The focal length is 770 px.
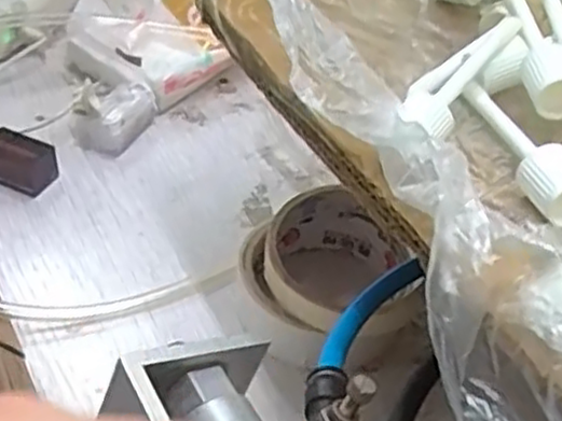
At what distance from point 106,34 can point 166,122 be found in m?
0.069

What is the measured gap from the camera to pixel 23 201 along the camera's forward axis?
443 mm

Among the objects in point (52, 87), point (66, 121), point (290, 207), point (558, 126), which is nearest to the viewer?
point (558, 126)

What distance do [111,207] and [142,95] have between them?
3.14 inches

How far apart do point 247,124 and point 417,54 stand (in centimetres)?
21.9

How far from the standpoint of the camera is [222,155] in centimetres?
48.2

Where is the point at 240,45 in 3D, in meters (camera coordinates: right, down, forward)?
(-0.017, -0.068, 0.315)

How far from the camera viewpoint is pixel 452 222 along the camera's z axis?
19.9 centimetres

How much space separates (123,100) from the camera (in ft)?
1.558

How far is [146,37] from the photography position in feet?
1.640

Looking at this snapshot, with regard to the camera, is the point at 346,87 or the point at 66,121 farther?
the point at 66,121

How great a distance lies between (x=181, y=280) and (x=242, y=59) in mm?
137

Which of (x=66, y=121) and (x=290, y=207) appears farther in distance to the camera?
(x=66, y=121)

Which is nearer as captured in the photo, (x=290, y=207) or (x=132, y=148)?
(x=290, y=207)

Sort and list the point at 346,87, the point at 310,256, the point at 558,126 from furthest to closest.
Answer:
the point at 310,256
the point at 558,126
the point at 346,87

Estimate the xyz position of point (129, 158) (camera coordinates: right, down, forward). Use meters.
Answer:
(-0.093, -0.032, 0.475)

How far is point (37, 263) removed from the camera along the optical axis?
0.413 m

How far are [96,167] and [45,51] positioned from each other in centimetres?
12.4

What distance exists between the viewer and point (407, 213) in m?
0.242

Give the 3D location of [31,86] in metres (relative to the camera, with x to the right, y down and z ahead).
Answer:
(-0.172, -0.086, 0.530)

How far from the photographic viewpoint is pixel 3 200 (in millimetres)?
442

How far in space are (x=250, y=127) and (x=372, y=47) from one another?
0.209 metres

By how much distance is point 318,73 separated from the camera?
0.783 feet
